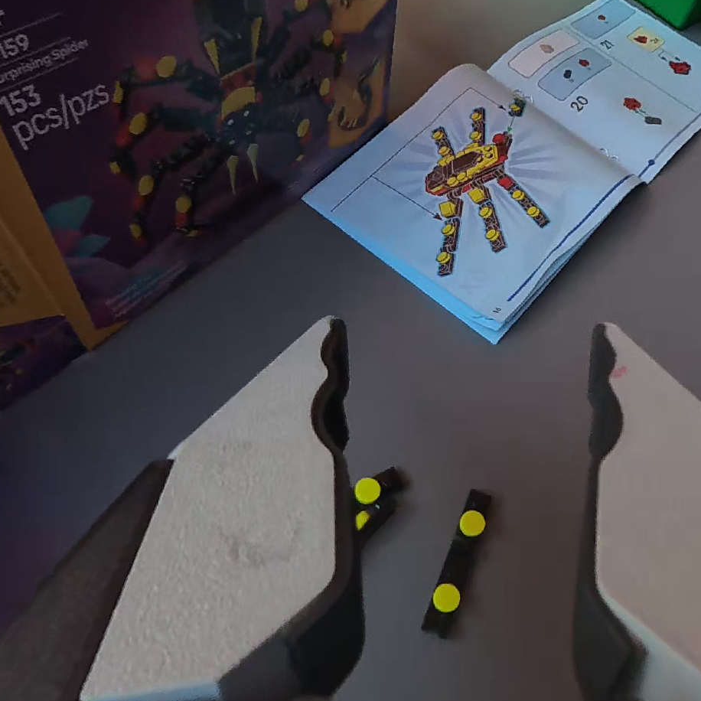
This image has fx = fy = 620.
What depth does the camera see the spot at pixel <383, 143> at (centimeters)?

27.7

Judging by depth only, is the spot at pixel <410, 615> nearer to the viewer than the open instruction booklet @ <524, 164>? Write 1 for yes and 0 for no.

1

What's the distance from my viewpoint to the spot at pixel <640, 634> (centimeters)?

6.1

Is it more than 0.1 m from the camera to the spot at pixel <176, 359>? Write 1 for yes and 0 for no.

1

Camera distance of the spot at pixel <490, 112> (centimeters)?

27.8

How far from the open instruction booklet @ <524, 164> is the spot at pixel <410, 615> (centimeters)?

18.8

